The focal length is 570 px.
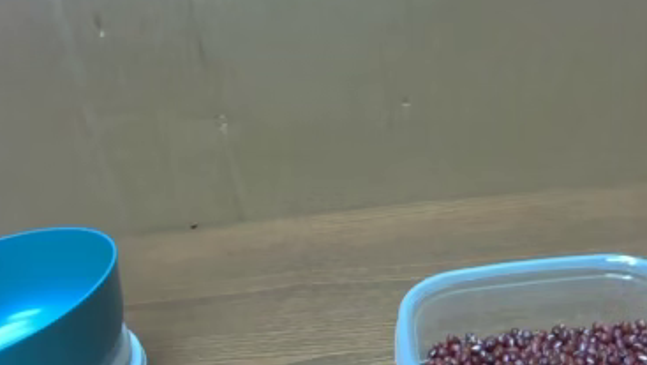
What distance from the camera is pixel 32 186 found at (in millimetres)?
671

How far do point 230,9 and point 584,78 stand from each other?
0.354 m

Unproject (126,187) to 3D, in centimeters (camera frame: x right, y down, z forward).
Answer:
(-22.0, 0.7, 66.0)

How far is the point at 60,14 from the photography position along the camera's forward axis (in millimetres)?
594

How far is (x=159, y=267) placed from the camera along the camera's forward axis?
0.586 meters

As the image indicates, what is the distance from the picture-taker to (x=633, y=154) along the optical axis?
0.583m

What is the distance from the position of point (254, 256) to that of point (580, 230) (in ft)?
1.024

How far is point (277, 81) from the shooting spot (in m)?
0.595

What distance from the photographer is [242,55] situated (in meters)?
0.589

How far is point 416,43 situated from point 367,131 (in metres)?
0.102

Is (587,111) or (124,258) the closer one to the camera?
(587,111)

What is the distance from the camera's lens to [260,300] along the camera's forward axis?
0.490m

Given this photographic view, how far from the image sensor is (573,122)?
0.577 meters

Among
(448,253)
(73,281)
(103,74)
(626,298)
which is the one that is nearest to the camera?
(626,298)

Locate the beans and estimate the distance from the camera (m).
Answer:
(554, 357), 0.299 m

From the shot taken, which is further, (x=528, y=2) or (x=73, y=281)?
(x=528, y=2)

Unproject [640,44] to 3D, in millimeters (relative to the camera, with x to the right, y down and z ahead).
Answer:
(307, -133, 542)

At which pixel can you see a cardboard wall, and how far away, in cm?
[369, 53], 57.4 cm

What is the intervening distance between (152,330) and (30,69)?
31.9 cm
